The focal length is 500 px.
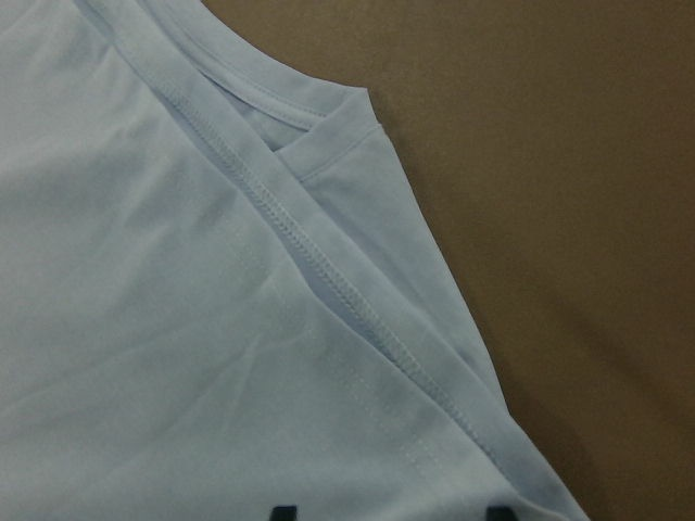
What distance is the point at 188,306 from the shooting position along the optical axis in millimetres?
210

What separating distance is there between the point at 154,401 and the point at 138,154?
0.110 meters

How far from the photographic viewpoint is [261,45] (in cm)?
23.6

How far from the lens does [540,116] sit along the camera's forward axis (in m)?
0.200

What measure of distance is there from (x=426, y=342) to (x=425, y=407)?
0.023 m

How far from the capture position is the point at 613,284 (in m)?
0.180

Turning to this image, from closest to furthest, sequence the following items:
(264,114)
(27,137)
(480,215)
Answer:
(480,215)
(264,114)
(27,137)

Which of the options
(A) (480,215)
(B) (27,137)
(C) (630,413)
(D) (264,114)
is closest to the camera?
(C) (630,413)

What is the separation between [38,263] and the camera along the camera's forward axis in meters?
0.230

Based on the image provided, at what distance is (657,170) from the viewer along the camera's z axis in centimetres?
18.6

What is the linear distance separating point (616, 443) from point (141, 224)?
205 mm

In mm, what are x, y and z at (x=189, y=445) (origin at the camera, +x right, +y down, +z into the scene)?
(-62, 73, 197)

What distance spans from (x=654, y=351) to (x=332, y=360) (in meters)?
0.113

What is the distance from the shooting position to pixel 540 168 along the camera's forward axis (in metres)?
0.195

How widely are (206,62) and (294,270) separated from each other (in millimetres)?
115

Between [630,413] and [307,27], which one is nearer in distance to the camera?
[630,413]

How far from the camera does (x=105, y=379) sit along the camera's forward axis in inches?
8.29

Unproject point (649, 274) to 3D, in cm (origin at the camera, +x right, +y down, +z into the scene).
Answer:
(10.7, 0.5, 17.8)

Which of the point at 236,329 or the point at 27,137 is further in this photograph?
the point at 27,137

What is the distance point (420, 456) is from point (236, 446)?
70 mm

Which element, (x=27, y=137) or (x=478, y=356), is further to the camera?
(x=27, y=137)

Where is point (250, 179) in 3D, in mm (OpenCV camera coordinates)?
(-42, -34, 215)

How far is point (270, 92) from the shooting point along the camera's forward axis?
22.7cm
